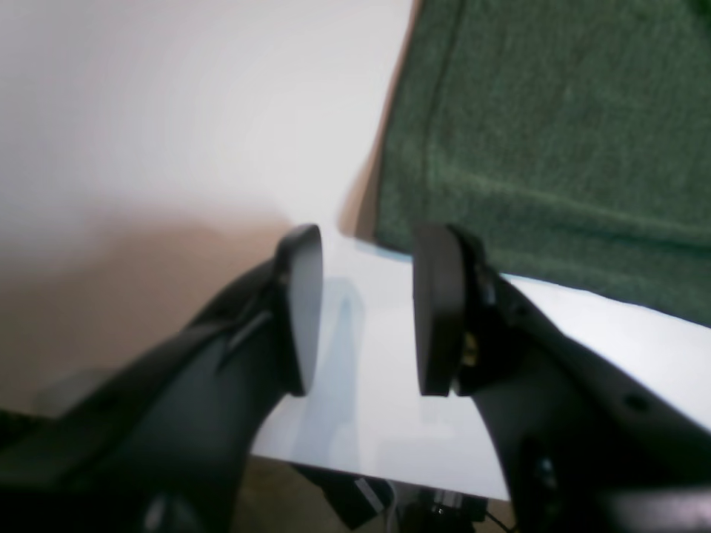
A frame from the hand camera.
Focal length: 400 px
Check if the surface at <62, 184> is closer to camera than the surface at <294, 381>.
No.

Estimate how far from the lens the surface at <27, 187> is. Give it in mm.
162 millimeters.

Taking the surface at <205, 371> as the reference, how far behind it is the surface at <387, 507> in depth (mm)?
90 millimeters.

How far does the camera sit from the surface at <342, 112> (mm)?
166 millimeters.

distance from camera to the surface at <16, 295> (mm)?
160 millimeters.

